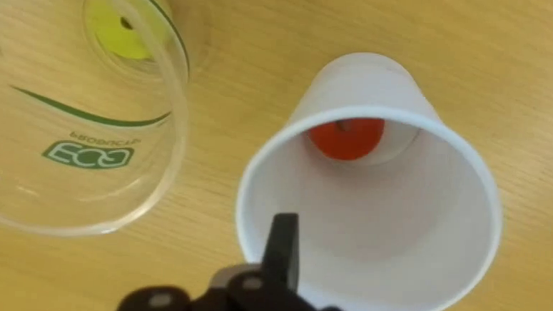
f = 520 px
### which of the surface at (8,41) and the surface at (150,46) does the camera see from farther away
The surface at (8,41) is further.

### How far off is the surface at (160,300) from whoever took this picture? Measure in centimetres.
Somewhere near 11.0 cm.

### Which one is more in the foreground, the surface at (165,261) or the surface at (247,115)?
The surface at (247,115) is in front.

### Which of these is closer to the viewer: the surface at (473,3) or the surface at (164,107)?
The surface at (473,3) is closer to the camera.

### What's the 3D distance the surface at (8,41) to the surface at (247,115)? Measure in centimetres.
Straight line: 12.3 cm.

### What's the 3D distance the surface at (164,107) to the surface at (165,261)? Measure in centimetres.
I get 10.6 cm.

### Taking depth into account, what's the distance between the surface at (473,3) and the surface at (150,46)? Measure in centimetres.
~15.7 cm

